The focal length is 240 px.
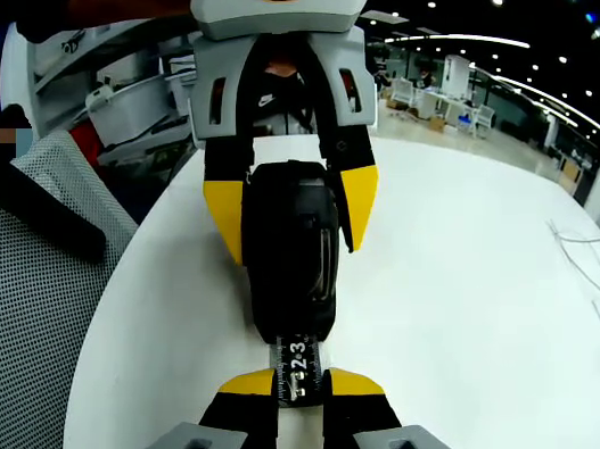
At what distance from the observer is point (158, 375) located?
109 millimetres

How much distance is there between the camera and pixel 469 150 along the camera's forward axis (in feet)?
8.560

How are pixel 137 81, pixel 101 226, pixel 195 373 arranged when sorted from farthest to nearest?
pixel 137 81
pixel 101 226
pixel 195 373

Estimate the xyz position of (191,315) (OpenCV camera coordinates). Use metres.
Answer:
(-0.076, 0.062, 0.148)

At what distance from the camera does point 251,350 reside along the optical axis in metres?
0.129

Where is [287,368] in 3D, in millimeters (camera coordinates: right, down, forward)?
(-7, 75, 110)

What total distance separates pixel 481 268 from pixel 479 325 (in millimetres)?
66

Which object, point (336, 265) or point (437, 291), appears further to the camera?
point (437, 291)

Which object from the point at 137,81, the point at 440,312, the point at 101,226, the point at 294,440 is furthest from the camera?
the point at 137,81

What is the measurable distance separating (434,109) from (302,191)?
14.250 feet

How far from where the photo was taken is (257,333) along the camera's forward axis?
0.139 meters

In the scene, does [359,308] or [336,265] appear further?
[359,308]

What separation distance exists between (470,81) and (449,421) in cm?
581.6

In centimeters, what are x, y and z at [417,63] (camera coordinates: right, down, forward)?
(238.9, -346.4, 377.4)

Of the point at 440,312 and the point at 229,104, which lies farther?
the point at 440,312

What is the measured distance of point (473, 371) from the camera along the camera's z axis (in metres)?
0.106

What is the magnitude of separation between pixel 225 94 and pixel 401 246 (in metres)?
0.179

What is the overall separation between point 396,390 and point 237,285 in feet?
0.429

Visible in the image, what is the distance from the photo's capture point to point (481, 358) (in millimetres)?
112

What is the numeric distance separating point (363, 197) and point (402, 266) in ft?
0.297

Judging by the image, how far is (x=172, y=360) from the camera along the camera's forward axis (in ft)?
0.391

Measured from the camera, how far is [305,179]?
0.374 feet

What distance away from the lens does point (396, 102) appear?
379.7 cm
